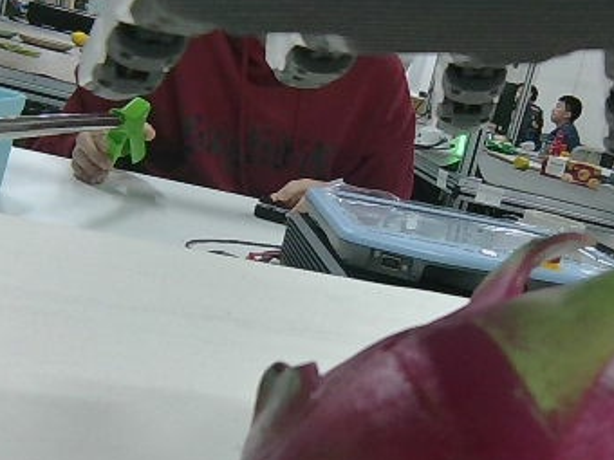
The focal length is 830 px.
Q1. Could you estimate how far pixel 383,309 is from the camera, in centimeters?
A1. Looks like 49.8 cm.

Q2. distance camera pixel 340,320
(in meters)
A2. About 0.460 m.

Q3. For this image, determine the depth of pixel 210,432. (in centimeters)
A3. That's 29.7 cm.

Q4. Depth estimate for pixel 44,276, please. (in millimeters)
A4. I'd say 420 mm.

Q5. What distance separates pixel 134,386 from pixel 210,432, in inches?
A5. 1.6 in or so.

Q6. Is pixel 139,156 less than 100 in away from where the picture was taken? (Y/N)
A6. Y

